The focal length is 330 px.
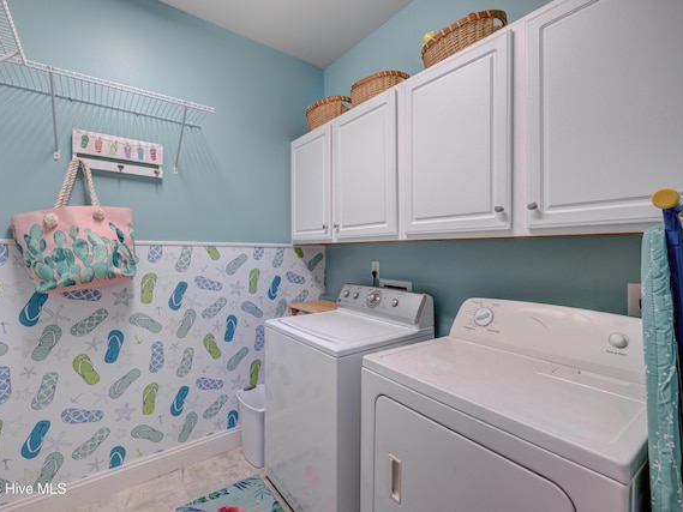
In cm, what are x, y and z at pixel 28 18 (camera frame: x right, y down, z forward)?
(-146, -111, 152)

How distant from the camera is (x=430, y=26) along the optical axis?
1792 millimetres

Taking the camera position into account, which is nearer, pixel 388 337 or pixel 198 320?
pixel 388 337

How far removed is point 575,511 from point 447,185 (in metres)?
1.05

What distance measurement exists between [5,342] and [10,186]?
2.33 ft

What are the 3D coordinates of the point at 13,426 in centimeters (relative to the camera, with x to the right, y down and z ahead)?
(-152, 79, 150)

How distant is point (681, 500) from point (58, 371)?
2237 millimetres

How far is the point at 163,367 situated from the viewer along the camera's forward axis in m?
1.90

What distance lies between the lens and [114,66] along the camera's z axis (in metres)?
1.73

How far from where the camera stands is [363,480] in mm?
1192

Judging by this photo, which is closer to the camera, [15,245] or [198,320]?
[15,245]

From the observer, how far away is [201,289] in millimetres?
2010

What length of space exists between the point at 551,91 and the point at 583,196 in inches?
14.0

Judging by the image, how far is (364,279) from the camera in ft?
7.20

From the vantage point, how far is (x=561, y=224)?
1.02 metres

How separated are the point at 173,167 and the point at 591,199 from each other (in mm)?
2009

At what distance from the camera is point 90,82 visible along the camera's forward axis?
158cm

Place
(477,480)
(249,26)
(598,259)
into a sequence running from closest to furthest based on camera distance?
(477,480), (598,259), (249,26)

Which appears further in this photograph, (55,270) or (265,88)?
(265,88)

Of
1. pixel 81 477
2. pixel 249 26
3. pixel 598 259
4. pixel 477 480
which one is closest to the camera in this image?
pixel 477 480

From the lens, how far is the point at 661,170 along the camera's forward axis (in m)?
0.84

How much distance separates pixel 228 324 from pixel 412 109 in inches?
65.4

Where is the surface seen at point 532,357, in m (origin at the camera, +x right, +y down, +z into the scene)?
(0.69, 0.37, 1.18)
